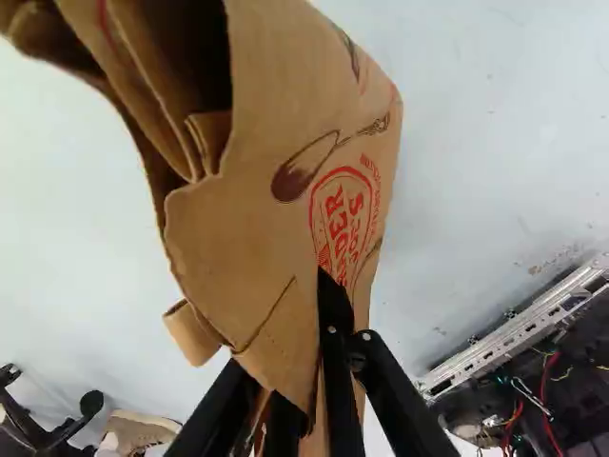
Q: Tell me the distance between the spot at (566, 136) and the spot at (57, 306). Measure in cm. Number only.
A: 124.5
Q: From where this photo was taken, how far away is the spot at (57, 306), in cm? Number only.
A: 64.3
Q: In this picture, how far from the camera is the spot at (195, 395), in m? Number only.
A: 0.763
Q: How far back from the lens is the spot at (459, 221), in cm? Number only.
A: 43.8
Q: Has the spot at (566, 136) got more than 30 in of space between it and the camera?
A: No.
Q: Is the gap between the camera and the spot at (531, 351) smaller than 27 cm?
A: No.
